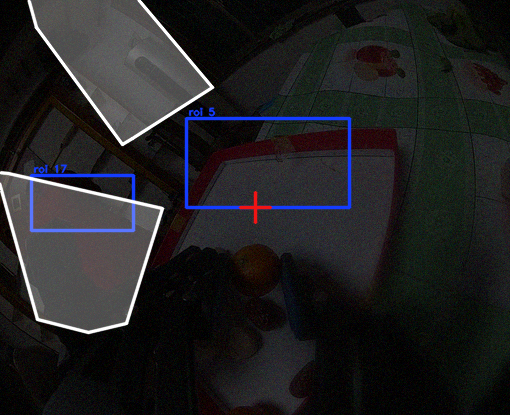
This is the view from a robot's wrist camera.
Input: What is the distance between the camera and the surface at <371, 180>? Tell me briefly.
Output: About 13.4 centimetres from the camera.
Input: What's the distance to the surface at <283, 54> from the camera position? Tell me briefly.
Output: It's roughly 106.5 centimetres from the lens.
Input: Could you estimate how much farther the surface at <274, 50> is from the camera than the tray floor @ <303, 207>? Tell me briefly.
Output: The gap is 90.3 centimetres.
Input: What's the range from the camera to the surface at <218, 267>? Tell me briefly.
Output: Estimated at 10.1 centimetres.
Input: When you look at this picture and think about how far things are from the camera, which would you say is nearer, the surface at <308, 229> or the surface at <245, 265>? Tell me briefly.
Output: The surface at <245, 265> is nearer.
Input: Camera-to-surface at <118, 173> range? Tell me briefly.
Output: I'd say 153.6 centimetres.
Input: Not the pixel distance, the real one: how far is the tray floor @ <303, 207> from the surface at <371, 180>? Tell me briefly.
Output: ~6.3 centimetres
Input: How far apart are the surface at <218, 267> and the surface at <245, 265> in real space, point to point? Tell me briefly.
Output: I get 1.5 centimetres.
